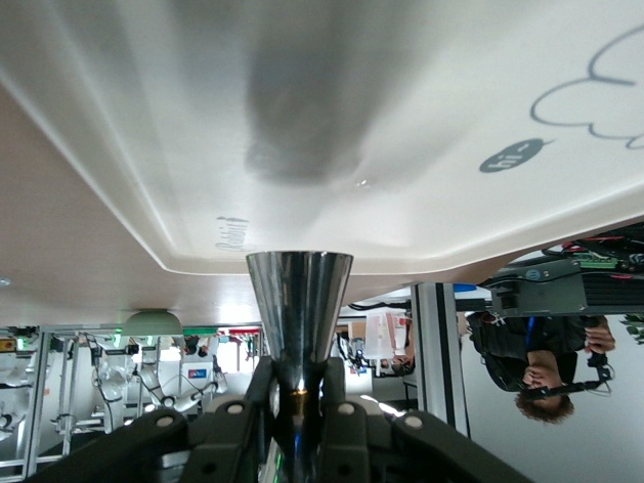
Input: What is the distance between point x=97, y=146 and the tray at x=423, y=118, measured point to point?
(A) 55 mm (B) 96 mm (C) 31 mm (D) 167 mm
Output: B
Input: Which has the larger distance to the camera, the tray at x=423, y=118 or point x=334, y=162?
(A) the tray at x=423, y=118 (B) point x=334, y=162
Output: B
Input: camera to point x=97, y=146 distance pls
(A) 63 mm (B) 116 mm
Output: B
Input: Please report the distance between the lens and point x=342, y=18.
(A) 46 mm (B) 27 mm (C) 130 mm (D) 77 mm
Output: D
